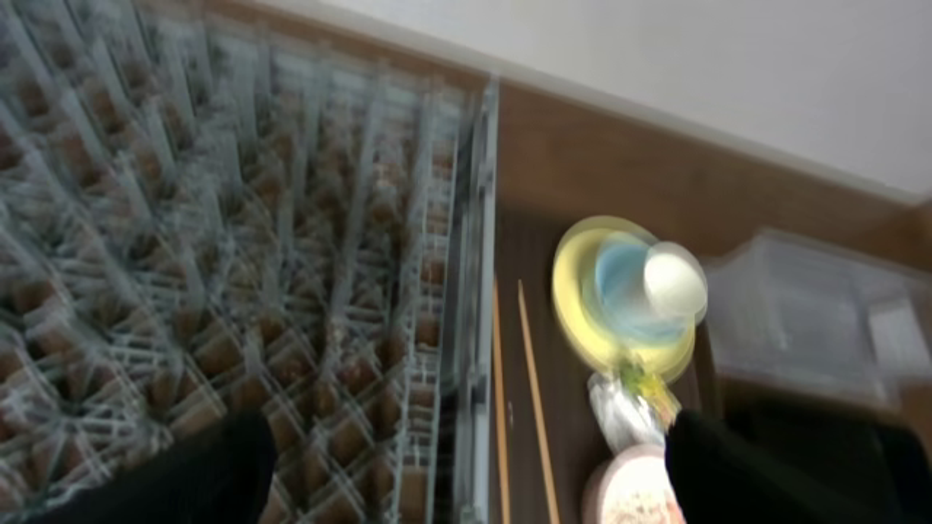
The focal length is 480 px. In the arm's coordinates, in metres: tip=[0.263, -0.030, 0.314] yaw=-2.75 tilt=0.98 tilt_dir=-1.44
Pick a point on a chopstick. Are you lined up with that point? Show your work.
Chopstick: pixel (526, 329)
Where the gripper would land if lowered vertically: (318, 484)
Error right in the image ≈ 0.183 m
Error up in the image ≈ 0.146 m
Image right, in the arm's axes = (cos(yaw), sin(yaw)) = (cos(-2.75), sin(-2.75)) = (-0.924, -0.382)
Image up, in the arm's axes = (-sin(yaw), cos(yaw)) = (0.382, -0.924)
Move = error right · image right + error up · image up = 0.183 · (-0.924, -0.382) + 0.146 · (0.382, -0.924) = (-0.113, -0.205) m
Target = tip + move = (0.263, -0.030) + (-0.113, -0.205) = (0.150, -0.235) m
Distance to move = √((-0.113)² + (-0.205)²) = 0.234 m
Lined up (within 0.02 m)? 0.234 ≥ 0.02, so no
